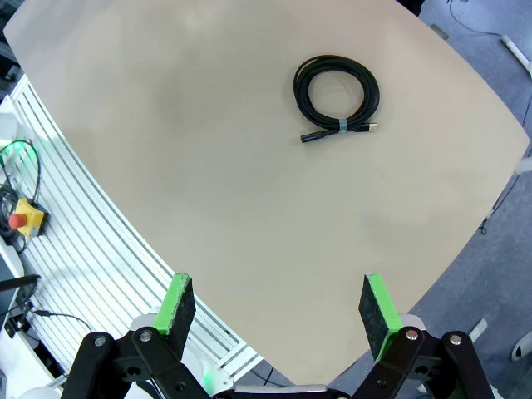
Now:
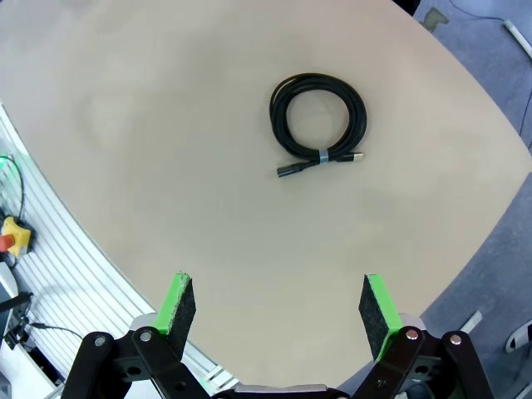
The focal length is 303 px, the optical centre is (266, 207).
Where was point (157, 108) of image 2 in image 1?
[190, 83]
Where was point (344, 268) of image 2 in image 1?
[363, 230]
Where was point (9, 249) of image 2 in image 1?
[20, 229]
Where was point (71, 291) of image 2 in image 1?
[80, 275]
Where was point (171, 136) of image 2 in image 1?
[202, 108]
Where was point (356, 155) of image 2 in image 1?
[371, 125]
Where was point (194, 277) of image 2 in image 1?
[218, 240]
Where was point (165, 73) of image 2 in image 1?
[198, 54]
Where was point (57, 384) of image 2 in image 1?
[57, 376]
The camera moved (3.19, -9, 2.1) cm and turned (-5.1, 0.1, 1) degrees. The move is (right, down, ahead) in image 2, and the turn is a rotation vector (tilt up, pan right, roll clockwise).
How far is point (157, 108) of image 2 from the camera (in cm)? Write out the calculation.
Same point in image 1: (190, 83)
Lens distortion: too large to triangulate
Estimated depth ≈ 40.7 cm
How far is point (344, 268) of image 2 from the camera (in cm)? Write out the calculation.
Same point in image 1: (363, 230)
Lens distortion: small
Corrected for the turn = (363, 230) rotated by (5.1, -0.1, -1) degrees = (362, 201)
Parallax in y = 201 - 268 = -67 px
Pixels from centre = 201 - 207 = -6 px
Depth = (focal length * move down - pixels from centre * move ahead) / parallax = (303 * (-9) - (-6) * 2.1) / (-67) = (-2727 - (-12.6)) / (-67) = -2714.4 / (-67) = 40.5 cm
